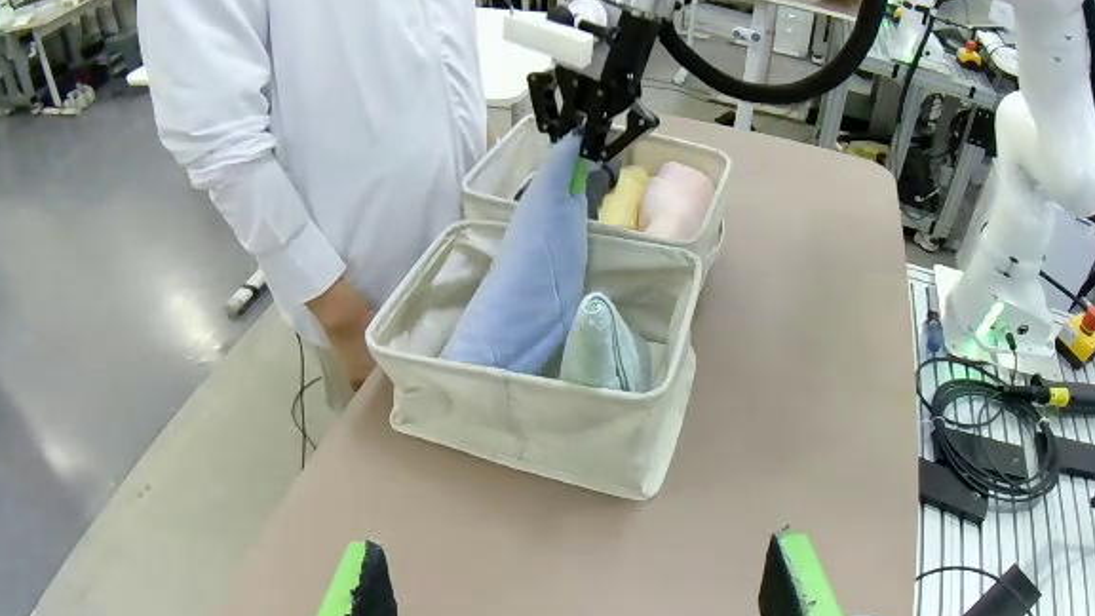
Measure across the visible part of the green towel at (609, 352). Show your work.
Real size ≈ 6.5 cm
Edges: (604, 386), (617, 308)
Apparent size = √((617 − 604)² + (386 − 308)²) = 79 px
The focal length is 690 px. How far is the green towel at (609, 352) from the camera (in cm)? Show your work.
Depth = focal length × real size ÷ apparent size = 690 × 6.5 ÷ 79 = 56.8 cm
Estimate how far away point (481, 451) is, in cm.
65.4
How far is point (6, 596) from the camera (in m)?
1.35
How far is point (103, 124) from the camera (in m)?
3.32
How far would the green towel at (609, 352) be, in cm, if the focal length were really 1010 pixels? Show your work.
Depth = focal length × real size ÷ apparent size = 1010 × 6.5 ÷ 79 = 83.1 cm
